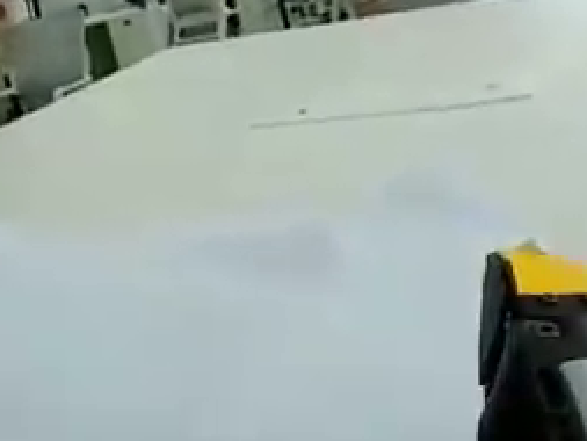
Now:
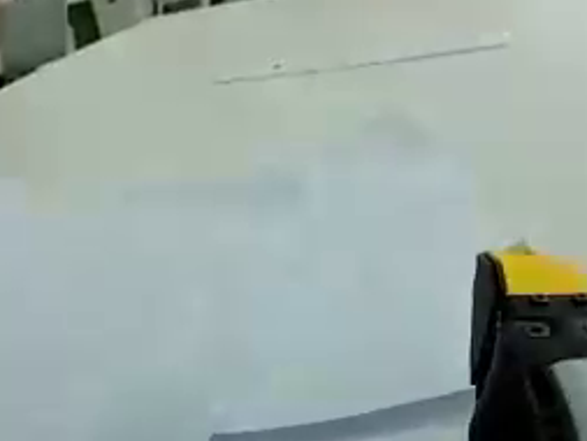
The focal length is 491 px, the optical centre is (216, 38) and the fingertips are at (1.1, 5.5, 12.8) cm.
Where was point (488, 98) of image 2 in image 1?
[513, 152]
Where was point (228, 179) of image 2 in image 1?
[256, 234]
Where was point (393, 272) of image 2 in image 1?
[421, 337]
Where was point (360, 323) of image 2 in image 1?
[390, 390]
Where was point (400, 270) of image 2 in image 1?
[427, 335]
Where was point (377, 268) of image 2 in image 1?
[404, 332]
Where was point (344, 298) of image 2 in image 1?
[373, 363]
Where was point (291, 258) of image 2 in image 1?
[318, 319]
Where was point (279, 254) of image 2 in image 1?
[307, 314]
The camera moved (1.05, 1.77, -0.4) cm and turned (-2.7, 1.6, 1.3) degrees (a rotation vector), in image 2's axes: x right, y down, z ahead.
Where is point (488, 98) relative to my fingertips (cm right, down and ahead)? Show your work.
Same point in image 1: (513, 152)
Lens distortion: too large to triangulate
Depth ≈ 30.3 cm
Right of the camera ≈ 19.0 cm
Down from the camera ≈ 4.2 cm
From the fingertips = (right, down, depth) - fingertips = (19.0, 4.2, 30.3) - (1.1, 5.5, 12.8) = (17.9, -1.3, 17.5) cm
Between the fingers? no
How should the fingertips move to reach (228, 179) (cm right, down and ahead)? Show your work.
Same point in image 1: (256, 234)
Lens distortion: too large to triangulate
Depth ≈ 29.9 cm
Right of the camera ≈ 0.7 cm
Down from the camera ≈ 8.9 cm
From the fingertips = (right, down, depth) - fingertips = (0.7, 8.9, 29.9) - (1.1, 5.5, 12.8) = (-0.4, 3.4, 17.1) cm
Between the fingers? no
